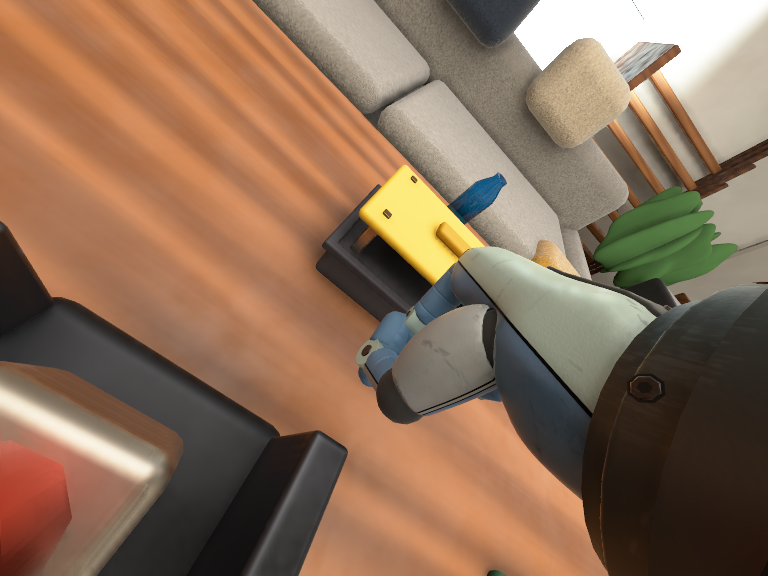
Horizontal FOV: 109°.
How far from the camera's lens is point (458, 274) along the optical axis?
10.4cm

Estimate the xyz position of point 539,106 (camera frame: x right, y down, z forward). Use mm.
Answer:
(786, -917, 1386)

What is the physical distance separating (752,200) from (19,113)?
11.815 ft

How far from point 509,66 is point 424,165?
93.9 cm

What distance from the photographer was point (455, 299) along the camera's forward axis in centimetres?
11.8

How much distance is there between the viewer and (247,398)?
149 mm

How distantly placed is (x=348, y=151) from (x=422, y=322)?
0.261 meters

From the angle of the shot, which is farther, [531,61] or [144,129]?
[531,61]

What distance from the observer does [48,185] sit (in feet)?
0.455

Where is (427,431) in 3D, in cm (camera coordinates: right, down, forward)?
(3.3, 11.0, 21.0)

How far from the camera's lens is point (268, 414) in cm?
15.2

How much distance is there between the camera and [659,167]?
2140 millimetres

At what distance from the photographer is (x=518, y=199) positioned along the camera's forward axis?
4.582ft

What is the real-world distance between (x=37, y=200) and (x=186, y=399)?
13.2 centimetres

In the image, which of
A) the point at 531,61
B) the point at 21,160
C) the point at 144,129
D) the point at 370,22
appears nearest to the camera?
the point at 21,160

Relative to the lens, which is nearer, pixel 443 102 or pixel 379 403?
pixel 379 403

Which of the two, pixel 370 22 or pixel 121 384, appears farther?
pixel 370 22

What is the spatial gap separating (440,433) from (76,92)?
0.331 m

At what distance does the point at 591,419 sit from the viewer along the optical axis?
4.2 cm

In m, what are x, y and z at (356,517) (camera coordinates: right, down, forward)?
(-0.016, 0.130, 0.156)

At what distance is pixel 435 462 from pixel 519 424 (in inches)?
6.79

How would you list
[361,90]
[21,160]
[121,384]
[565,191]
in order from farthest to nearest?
[565,191] → [361,90] → [21,160] → [121,384]

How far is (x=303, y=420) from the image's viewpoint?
16.1 cm
